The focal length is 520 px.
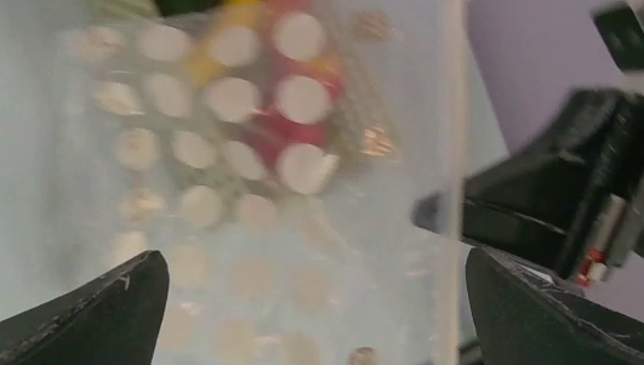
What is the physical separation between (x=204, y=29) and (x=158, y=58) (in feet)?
0.126

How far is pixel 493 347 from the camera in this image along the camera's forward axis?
0.127 meters

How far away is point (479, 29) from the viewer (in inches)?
36.51

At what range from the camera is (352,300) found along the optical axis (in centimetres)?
30.0

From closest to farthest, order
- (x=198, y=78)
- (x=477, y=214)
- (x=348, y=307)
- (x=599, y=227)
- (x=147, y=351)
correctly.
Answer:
(x=147, y=351)
(x=599, y=227)
(x=477, y=214)
(x=348, y=307)
(x=198, y=78)

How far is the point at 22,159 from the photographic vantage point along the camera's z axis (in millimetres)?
354

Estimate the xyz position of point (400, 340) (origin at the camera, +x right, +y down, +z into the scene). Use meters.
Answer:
(0.043, 0.087, 0.285)

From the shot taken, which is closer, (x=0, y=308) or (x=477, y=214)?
(x=477, y=214)

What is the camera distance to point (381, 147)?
0.285 m

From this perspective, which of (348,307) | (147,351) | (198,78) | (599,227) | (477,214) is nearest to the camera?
(147,351)

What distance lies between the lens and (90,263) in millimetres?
358

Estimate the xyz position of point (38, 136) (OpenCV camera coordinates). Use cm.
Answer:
(-20.0, -3.2, 36.6)

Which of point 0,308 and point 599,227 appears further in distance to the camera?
point 0,308

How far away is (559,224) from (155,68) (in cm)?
26.2

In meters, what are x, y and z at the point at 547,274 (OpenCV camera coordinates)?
(0.119, 0.049, 0.274)

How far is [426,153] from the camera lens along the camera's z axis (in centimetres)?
28.0

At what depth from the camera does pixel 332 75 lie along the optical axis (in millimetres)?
298

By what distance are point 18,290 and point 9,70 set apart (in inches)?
6.12

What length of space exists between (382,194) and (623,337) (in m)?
0.203

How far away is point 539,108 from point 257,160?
0.689m

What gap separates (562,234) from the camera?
0.265m

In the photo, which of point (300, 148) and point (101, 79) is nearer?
point (300, 148)

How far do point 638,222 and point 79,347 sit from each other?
0.822ft
